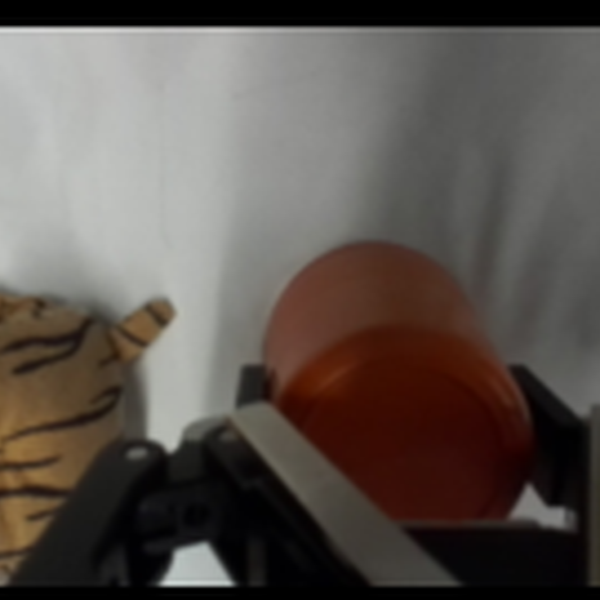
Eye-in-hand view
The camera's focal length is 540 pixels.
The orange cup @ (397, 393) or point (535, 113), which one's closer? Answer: The orange cup @ (397, 393), it seems.
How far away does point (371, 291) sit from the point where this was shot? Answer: Depth: 14.2 cm.
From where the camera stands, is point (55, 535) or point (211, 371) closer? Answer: Point (55, 535) is the nearer one.
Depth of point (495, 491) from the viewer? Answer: The depth is 12.5 cm.
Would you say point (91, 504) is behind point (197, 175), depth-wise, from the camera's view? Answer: nope
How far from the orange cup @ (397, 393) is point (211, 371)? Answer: Looks like 9.4 cm.
